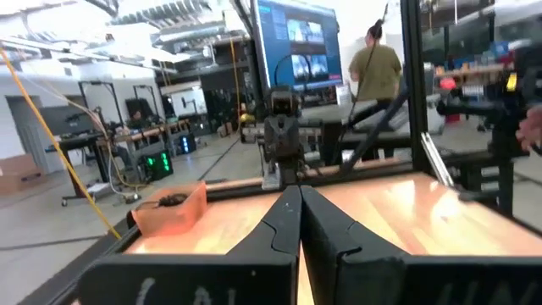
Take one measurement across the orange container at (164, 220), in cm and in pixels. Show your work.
Real size ≈ 18.0 cm
Edge pixels: (134, 217), (206, 205)
Size in the image = √((206 − 134)² + (217 − 205)²) = 73 px
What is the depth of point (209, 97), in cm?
600.6
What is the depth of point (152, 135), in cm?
541.0
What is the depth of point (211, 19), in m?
5.438
